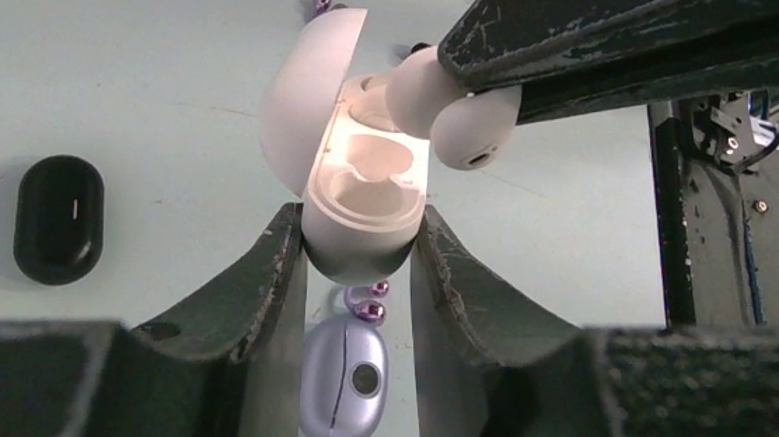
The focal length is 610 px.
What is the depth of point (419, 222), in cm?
12.2
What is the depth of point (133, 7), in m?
0.388
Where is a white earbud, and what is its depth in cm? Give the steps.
Location: (477, 121)
Opposite edges: (431, 143), (515, 121)
Span in pixels = √((515 − 431)² + (143 − 121)²) = 87 px
True span ≈ 1.4 cm
Depth = focal length × true span ÷ span in pixels = 610 × 1.4 ÷ 87 = 9.8 cm
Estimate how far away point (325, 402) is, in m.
0.296
